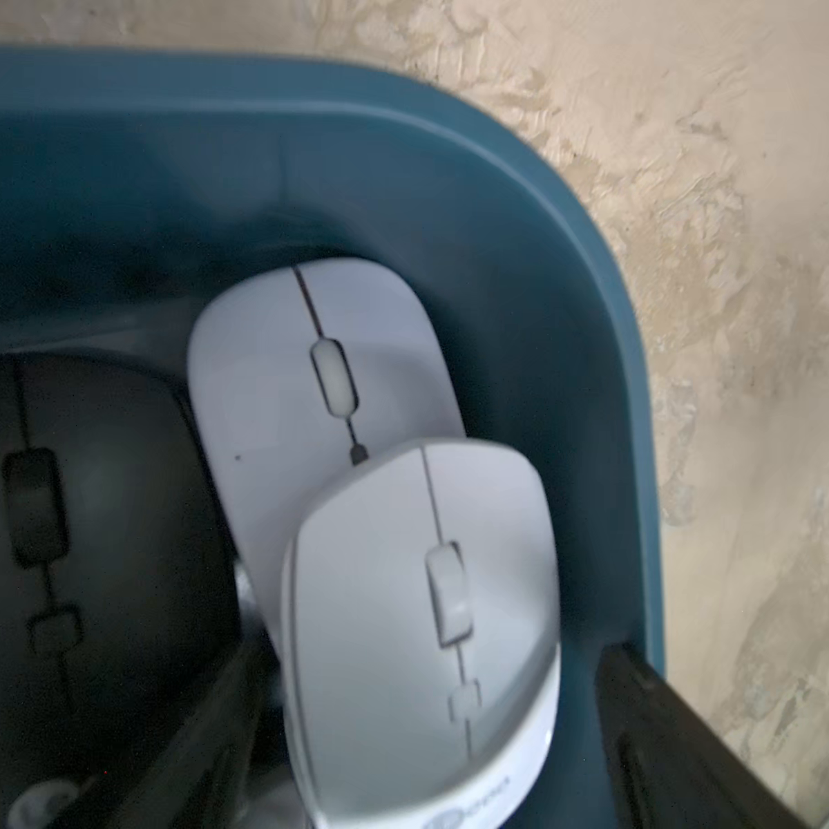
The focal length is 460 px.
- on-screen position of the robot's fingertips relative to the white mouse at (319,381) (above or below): below
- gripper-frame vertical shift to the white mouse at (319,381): up: 5.1 centimetres
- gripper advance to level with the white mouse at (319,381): 2.0 centimetres
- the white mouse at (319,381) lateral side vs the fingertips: left
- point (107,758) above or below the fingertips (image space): below
